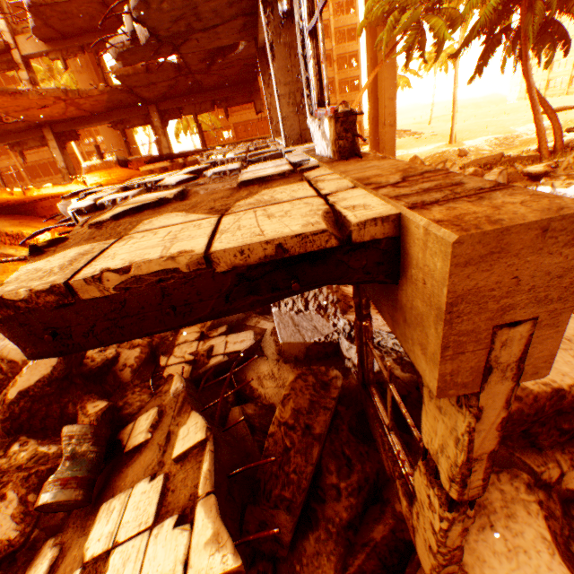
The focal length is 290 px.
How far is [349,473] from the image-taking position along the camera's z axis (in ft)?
11.1

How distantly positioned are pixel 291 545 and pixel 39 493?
3.26 metres

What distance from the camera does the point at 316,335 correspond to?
4777mm

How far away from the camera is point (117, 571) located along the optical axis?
2426mm

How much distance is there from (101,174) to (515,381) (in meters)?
12.5

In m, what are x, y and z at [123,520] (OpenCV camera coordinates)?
(-1.62, 2.31, 2.84)

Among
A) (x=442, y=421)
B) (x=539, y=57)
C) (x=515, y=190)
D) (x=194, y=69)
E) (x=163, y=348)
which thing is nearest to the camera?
(x=515, y=190)

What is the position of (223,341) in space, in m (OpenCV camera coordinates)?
(-1.23, 1.05, 5.58)

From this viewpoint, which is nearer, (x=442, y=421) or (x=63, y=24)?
(x=442, y=421)

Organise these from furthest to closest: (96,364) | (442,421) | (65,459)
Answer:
(96,364) → (65,459) → (442,421)

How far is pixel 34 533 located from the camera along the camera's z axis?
137 inches

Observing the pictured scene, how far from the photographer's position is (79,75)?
21938 millimetres

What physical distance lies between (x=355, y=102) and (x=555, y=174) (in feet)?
39.6

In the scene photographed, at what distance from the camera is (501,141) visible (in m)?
29.4

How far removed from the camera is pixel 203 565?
1.95m

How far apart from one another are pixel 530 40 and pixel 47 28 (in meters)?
23.0

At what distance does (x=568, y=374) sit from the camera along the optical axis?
9.31ft

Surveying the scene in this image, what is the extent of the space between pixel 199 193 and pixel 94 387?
420 centimetres

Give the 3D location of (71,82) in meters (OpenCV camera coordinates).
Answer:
(-19.62, -18.56, 26.11)

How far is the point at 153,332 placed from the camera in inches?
50.6

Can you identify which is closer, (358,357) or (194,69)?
(358,357)

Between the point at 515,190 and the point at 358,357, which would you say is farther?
the point at 358,357

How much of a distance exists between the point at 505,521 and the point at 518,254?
317 centimetres
